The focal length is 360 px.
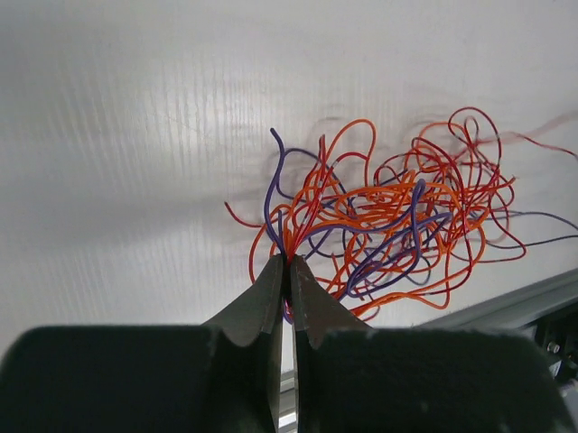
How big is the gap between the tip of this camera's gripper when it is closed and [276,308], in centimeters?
5.6

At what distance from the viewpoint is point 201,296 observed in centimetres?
21.7

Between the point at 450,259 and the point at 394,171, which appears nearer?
the point at 394,171

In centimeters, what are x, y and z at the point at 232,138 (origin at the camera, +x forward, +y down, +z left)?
(19.7, -5.0, 2.5)

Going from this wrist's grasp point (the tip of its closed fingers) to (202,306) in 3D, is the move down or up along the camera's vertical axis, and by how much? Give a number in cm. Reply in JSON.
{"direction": "down", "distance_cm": 3.1}

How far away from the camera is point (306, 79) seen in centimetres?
20.4

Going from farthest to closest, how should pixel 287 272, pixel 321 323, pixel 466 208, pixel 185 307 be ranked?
pixel 466 208, pixel 185 307, pixel 287 272, pixel 321 323

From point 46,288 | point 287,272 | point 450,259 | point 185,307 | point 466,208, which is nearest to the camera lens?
point 287,272

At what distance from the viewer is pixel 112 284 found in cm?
19.4

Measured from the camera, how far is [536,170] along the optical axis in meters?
0.314

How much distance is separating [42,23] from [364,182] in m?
0.190

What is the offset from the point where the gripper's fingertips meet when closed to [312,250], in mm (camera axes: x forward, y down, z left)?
(82, -2, -24)

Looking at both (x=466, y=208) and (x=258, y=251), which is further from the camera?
(x=466, y=208)

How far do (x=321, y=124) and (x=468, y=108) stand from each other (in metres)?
0.129

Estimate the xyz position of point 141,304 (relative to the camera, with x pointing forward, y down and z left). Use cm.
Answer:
(20.4, 4.4, 7.7)

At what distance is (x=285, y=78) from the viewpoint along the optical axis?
0.200m

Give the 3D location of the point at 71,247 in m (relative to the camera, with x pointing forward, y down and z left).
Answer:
(0.181, 0.010, 0.104)

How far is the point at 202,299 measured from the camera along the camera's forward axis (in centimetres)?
21.8

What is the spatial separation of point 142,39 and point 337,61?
108 millimetres

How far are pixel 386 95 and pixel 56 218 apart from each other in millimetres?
205

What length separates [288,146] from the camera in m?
0.211

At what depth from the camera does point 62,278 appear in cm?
18.4

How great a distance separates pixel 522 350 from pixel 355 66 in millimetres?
215

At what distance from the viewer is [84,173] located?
0.174 meters

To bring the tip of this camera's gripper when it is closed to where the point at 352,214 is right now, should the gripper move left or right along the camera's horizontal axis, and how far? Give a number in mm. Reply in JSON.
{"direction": "right", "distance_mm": 47}

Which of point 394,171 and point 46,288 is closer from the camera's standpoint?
point 46,288

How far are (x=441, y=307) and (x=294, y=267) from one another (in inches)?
9.01
